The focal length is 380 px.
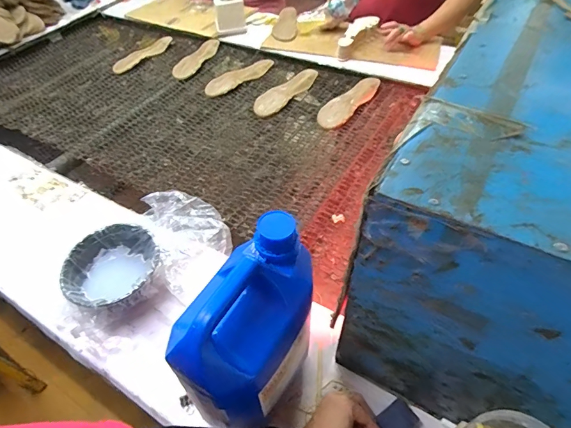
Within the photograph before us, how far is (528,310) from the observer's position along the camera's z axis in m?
0.326

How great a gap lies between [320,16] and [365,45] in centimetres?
22.3

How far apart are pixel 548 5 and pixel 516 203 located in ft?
1.435

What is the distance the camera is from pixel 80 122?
108.5cm

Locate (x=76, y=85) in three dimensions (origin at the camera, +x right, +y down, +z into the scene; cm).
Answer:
(-71.7, -44.2, 124.4)

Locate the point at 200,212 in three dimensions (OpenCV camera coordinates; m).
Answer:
(-0.165, -0.003, 0.719)

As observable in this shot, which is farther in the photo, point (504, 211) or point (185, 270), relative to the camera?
point (185, 270)

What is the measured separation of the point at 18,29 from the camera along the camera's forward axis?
4.208ft

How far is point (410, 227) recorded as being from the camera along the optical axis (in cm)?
33.2

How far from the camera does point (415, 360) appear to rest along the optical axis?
0.469 m

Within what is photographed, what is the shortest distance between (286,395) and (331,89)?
908 millimetres

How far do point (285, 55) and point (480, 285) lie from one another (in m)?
1.111

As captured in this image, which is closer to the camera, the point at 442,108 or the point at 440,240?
the point at 440,240

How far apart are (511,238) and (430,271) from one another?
7.7cm

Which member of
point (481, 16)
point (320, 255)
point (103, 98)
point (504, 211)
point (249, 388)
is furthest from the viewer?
point (103, 98)

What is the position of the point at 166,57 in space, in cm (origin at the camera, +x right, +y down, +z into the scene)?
(-43.0, -56.3, 133.3)

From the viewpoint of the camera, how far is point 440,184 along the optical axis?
332mm

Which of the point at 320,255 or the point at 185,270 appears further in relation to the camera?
the point at 320,255

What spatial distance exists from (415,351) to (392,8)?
4.153 feet

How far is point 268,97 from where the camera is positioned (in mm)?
1120

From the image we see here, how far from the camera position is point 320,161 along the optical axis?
0.913 metres

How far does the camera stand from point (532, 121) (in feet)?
1.287

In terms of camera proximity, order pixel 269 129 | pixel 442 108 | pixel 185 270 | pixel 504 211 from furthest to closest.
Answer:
pixel 269 129 > pixel 185 270 > pixel 442 108 > pixel 504 211
